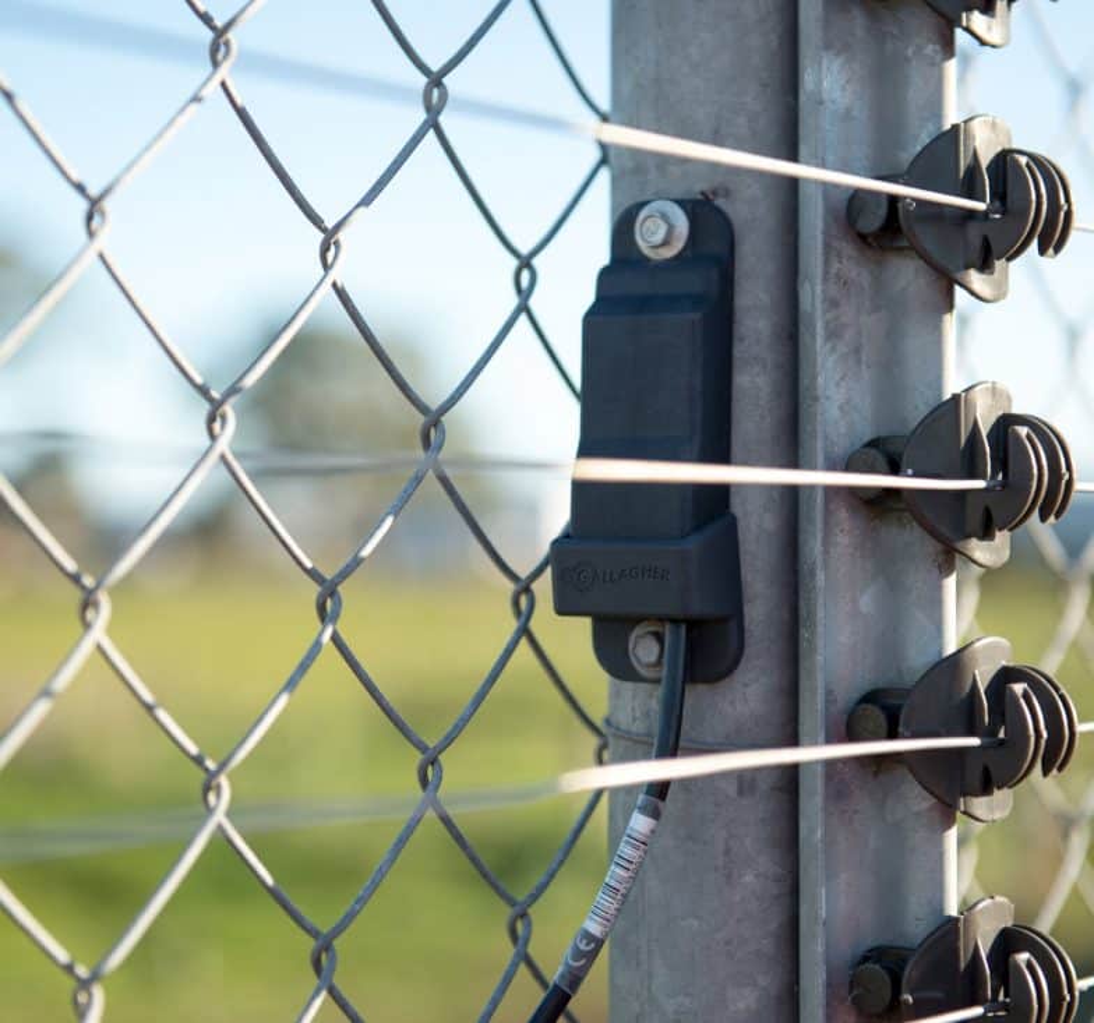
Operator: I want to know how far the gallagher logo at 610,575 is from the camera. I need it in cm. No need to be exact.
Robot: Its depth is about 50cm.
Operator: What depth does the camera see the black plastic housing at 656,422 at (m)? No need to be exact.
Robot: Depth: 0.50m.
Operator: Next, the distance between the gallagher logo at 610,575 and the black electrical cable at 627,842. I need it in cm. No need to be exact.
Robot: It comes to 6cm.
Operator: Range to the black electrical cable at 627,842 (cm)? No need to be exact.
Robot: Approximately 48cm.
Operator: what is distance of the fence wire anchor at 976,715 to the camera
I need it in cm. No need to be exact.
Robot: Approximately 52cm.
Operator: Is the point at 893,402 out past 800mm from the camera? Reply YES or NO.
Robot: NO
